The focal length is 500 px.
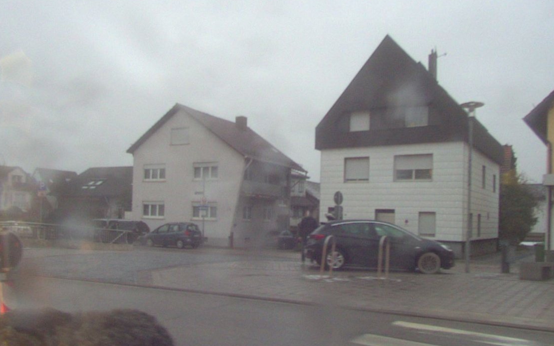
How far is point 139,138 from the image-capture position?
124 ft

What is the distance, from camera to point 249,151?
3645cm

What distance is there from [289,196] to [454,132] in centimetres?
1769

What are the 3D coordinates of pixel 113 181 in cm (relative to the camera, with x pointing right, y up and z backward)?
(-1901, -95, -5693)

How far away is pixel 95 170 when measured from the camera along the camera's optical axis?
62.5 metres

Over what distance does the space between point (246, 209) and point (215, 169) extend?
12.2 ft

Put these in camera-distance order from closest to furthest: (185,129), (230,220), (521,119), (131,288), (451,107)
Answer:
(131,288), (521,119), (451,107), (230,220), (185,129)

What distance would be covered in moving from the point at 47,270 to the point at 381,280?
335 inches

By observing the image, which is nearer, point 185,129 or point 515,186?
point 185,129

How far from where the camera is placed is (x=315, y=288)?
10.2 m

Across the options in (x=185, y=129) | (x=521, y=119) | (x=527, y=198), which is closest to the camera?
(x=521, y=119)

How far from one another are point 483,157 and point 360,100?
8.71 meters

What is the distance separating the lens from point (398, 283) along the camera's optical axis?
1114cm

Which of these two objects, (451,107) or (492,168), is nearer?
(451,107)

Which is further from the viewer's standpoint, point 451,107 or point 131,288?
point 451,107

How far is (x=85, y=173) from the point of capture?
204 ft

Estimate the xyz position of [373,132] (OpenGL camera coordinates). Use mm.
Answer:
(5678, 2325, -30165)

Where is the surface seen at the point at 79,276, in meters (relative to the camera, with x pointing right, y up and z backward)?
(-4.84, -2.46, -11.78)

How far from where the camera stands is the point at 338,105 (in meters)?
31.6

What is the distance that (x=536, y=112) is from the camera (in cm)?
2442

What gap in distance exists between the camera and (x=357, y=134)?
30.7m

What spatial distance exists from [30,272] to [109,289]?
5.42m

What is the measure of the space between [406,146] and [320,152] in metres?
5.45
